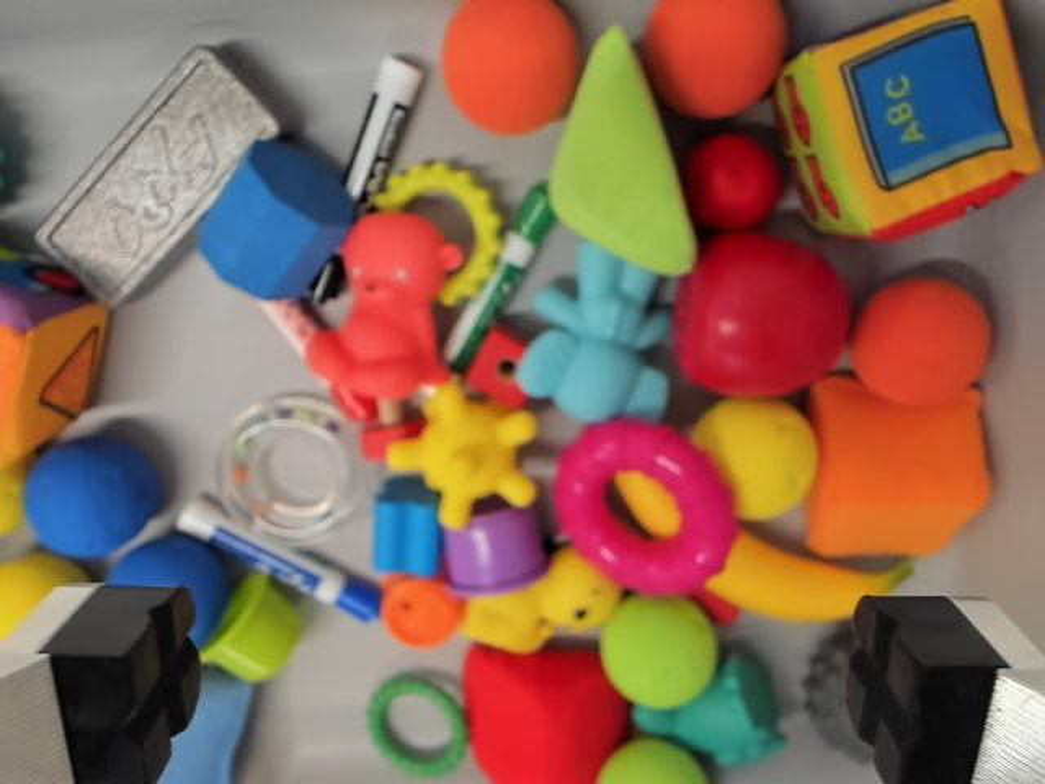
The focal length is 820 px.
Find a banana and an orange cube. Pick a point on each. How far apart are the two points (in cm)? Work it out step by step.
Banana: at (784, 580), depth ~ 43.8 cm
Orange cube: at (898, 466), depth ~ 40.5 cm
Gap across the image ~ 7.8 cm
Depth gap = 43.8 - 40.5 = 3.3 cm
Straight-line distance = sqrt(gap across the image**2 + depth gap**2) = sqrt(7.8**2 + 3.3**2) = 8.5 cm
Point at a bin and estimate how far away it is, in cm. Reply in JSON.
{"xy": [98, 384], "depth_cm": 44.5}
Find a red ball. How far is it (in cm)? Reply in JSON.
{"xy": [760, 314], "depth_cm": 35.5}
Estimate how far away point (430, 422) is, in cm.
42.1
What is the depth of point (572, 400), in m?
0.398
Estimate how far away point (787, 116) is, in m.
0.361
